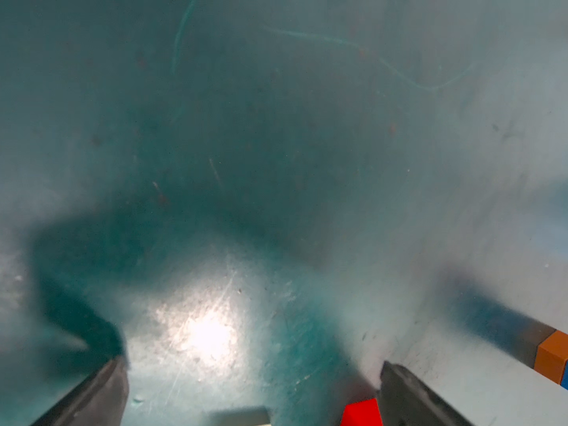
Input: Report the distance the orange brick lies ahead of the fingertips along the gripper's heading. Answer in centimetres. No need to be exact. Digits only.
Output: 11
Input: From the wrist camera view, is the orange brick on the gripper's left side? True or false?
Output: False
